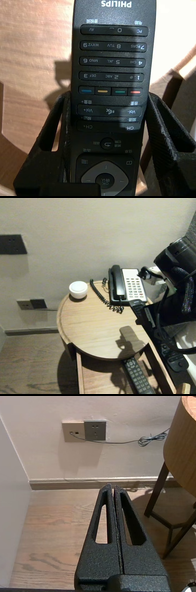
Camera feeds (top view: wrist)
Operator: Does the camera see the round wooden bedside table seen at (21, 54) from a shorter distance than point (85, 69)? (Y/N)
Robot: N
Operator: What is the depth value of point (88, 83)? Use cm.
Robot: It's roughly 9.0 centimetres from the lens.
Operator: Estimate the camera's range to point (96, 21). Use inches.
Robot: I'd estimate 3.5 inches.
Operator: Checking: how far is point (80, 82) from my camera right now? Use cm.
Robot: About 9.0 centimetres.
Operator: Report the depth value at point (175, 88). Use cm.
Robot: Somewhere near 76.0 centimetres.
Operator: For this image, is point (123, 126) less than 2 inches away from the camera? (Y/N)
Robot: N
